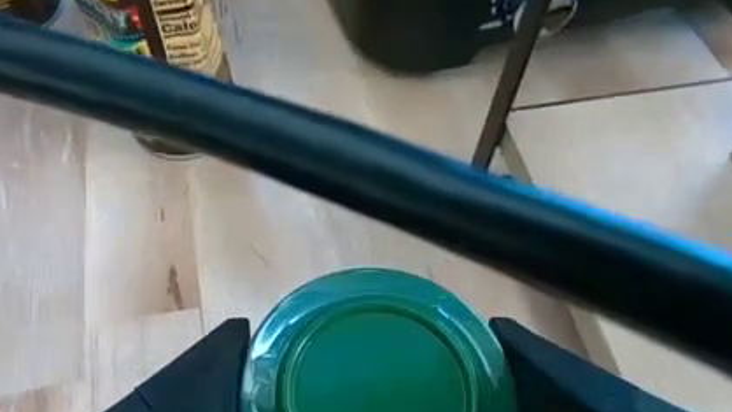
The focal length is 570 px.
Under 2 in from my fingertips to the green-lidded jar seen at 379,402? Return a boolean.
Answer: true
